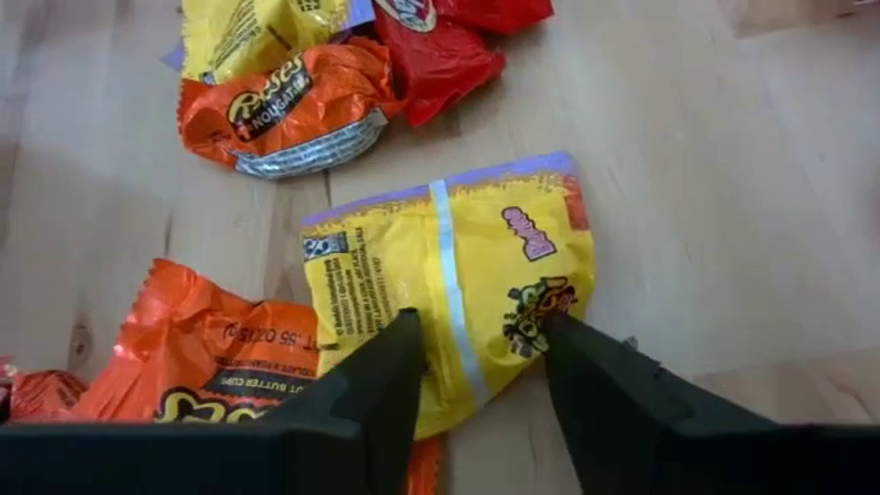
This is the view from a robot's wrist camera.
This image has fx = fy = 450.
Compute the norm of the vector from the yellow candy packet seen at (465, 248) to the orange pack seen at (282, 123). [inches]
2.7
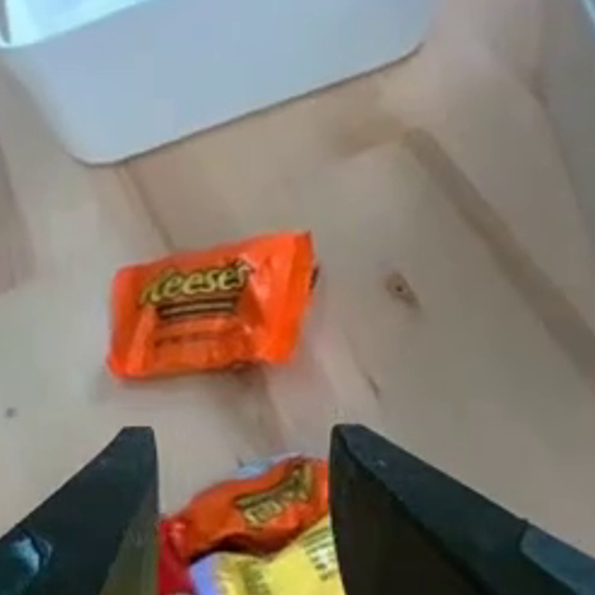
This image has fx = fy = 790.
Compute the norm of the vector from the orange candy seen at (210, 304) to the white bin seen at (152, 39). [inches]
4.3
